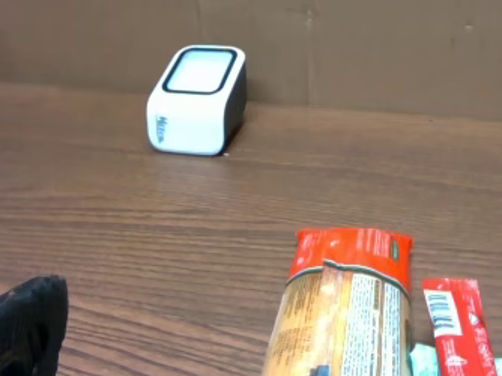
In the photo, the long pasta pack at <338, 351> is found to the right of the gripper.
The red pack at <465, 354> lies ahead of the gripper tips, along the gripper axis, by 10.7 cm.
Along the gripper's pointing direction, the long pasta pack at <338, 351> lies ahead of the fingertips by 11.4 cm.
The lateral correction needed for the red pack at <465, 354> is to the right.
